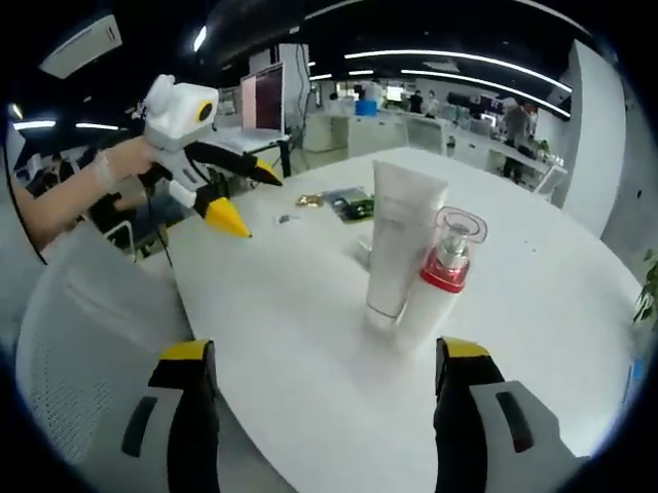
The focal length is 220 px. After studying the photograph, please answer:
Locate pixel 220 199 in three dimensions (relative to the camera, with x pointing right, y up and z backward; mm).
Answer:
(-100, 46, -188)

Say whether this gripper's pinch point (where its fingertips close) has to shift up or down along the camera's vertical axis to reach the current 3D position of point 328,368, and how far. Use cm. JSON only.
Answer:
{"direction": "down", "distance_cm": 7.5}

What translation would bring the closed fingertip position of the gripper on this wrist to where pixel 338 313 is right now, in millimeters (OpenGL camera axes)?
(6, -29, -142)

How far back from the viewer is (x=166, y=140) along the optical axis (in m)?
0.155

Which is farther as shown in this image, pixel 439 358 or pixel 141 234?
pixel 141 234

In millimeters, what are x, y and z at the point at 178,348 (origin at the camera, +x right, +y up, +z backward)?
(-74, -51, -83)

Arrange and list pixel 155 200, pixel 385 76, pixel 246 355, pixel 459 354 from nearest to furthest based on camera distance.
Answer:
1. pixel 459 354
2. pixel 246 355
3. pixel 155 200
4. pixel 385 76

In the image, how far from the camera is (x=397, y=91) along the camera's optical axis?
12.666ft

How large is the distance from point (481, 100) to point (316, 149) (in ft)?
11.961

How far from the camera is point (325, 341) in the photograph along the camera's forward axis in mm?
239

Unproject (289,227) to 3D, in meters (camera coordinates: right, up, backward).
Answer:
(-0.073, 0.040, -0.434)

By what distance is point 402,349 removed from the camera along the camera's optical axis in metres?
0.214

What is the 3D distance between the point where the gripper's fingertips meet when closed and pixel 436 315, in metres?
0.087

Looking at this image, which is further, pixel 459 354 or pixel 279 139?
pixel 279 139

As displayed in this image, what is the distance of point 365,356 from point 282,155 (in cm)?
76.9

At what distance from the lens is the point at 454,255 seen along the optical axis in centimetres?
13.2

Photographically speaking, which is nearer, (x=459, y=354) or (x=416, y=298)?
(x=459, y=354)

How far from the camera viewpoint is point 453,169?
75.2cm

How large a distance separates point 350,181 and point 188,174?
50.6cm

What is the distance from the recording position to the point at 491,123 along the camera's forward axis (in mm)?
2722

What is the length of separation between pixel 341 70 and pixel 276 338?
5545mm

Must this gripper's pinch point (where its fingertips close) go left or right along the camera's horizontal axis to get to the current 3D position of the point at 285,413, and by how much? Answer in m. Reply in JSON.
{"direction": "left", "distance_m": 0.051}

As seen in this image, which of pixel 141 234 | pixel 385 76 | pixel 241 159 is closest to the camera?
pixel 241 159

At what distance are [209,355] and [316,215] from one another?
15.97 inches

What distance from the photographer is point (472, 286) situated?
0.934 feet

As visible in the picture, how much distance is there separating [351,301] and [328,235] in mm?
156

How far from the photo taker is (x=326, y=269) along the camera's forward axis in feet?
1.101
